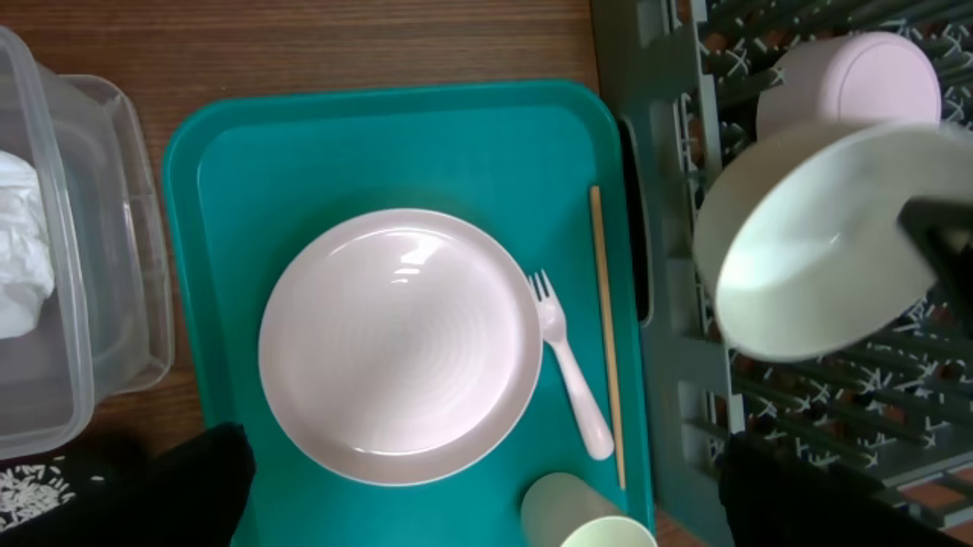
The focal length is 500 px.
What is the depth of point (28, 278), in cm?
25.9
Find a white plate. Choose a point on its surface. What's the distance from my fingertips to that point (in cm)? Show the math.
Where the fingertips would meet: at (483, 449), depth ≈ 9.5 cm
White plate: at (403, 344), depth ≈ 34.4 cm
Forward = object depth - fingertip depth = 34.4 - 9.5 = 24.9 cm
Right of the fingertips ≈ -5.8 cm
Down from the fingertips ≈ 1.4 cm
Straight-line distance = √(forward² + right² + down²) = √(24.9² + (-5.8)² + 1.4²) = 25.6 cm
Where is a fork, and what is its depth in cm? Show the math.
Location: (596, 435)
Edge pixels: (534, 274), (605, 458)
Span in the image = √((605 - 534)² + (458 - 274)²) = 197 px
Physical span ≈ 15.5 cm
Depth = focal length × physical span / span in the image = 500 × 15.5 / 197 = 39.3 cm
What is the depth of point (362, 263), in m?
0.331
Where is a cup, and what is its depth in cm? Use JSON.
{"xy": [569, 517], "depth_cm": 31.0}
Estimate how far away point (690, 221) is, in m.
0.307
